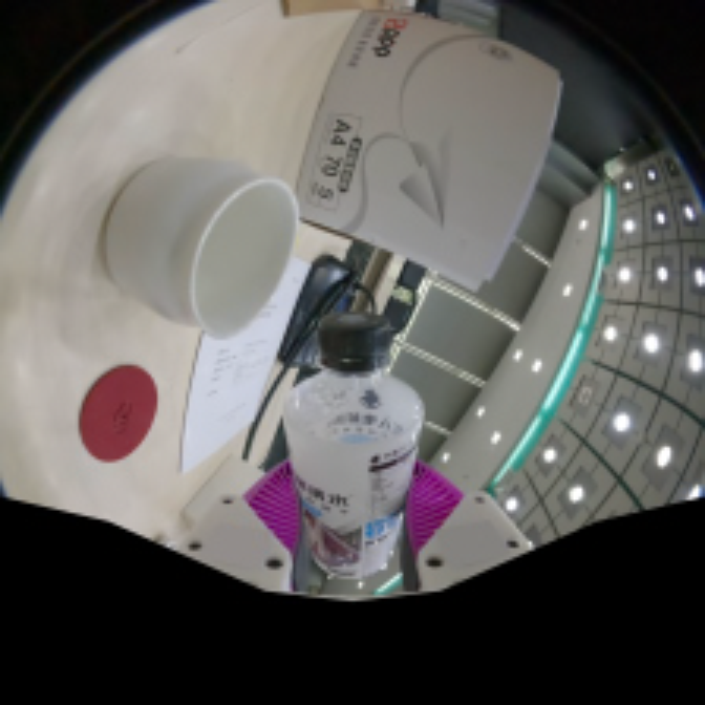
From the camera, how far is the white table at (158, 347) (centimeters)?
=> 17.9 centimeters.
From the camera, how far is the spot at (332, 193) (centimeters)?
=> 24.8 centimeters.
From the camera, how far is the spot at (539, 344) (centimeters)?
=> 352.2 centimeters.
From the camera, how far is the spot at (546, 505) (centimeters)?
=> 181.9 centimeters.
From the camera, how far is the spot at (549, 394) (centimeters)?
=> 277.9 centimeters.
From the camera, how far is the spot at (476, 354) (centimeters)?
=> 500.5 centimeters.
